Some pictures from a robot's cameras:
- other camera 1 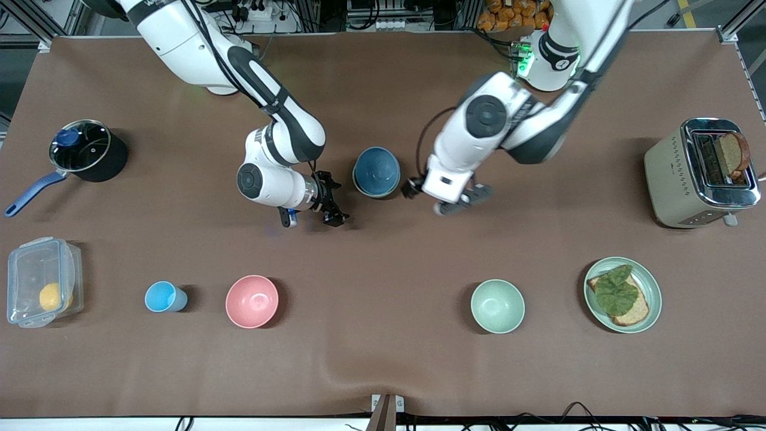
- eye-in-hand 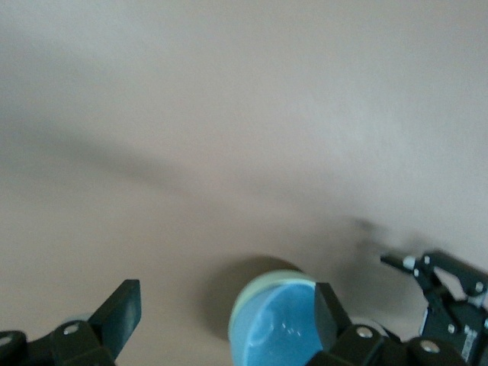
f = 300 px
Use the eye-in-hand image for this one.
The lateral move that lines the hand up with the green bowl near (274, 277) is 4.2 cm right.
